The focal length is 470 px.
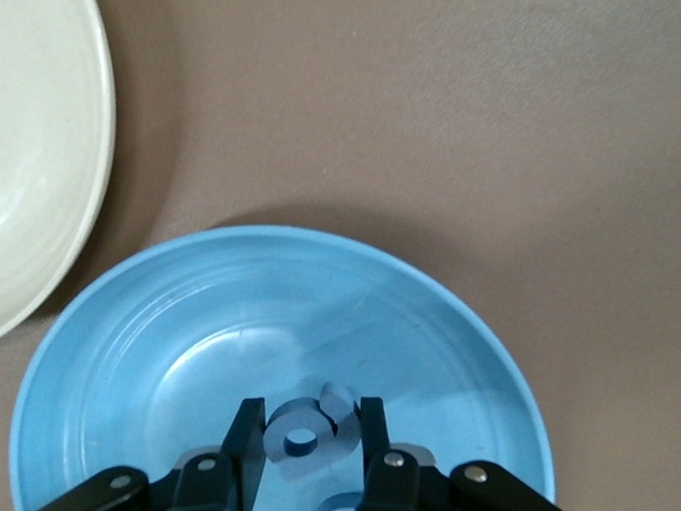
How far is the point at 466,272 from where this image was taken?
17.7cm

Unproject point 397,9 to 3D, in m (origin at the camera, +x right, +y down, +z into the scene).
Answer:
(0.020, -0.087, 0.163)

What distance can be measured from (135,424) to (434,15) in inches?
7.77

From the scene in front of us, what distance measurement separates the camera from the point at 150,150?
0.587ft

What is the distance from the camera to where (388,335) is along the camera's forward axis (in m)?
0.179

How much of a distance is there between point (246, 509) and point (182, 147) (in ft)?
0.414

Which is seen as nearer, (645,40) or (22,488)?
(645,40)

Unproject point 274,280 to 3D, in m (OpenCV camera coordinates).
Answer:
(-0.025, 0.010, 0.177)

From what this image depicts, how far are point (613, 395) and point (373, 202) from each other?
0.120 meters

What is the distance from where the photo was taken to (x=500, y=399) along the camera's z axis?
170mm

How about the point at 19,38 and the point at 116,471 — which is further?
the point at 19,38

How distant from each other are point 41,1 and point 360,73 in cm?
11.8

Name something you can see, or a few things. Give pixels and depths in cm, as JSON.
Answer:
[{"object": "blue letter", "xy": [307, 427], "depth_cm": 14.7}]

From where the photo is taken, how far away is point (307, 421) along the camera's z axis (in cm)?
14.7

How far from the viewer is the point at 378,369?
0.182 metres

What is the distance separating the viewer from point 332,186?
0.576 feet

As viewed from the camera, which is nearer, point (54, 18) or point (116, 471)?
point (116, 471)

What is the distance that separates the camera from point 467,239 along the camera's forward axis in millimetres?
175
